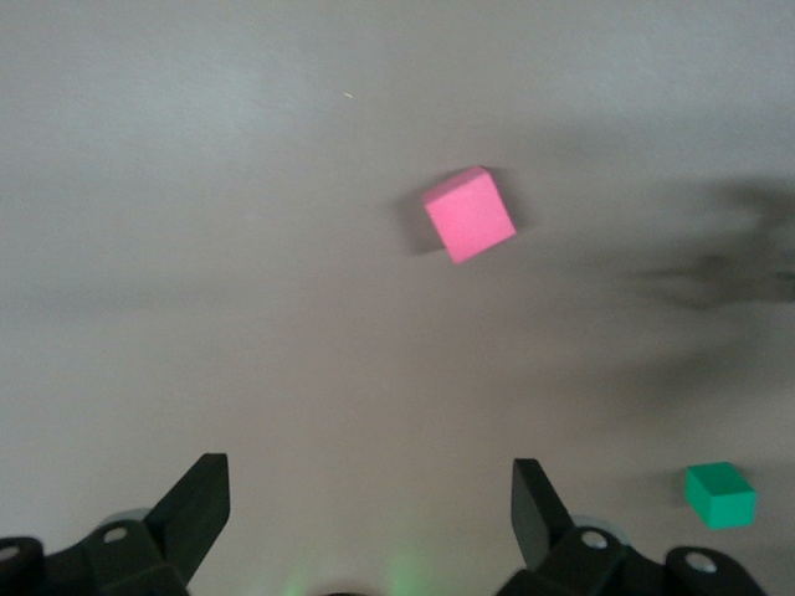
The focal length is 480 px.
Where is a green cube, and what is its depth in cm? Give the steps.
Position in the image: (719, 492)
Edges: (720, 462), (720, 529)
Span in the image = 529 - 462 = 67 px
Real span ≈ 7.5 cm
Distance from the camera = focal length · real span / span in the image = 480 · 7.5 / 67 = 53.7 cm
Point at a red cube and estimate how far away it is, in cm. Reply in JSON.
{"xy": [468, 214], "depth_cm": 41.1}
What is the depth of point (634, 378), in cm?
53.7
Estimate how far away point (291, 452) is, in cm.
57.2
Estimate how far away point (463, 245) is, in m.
0.420
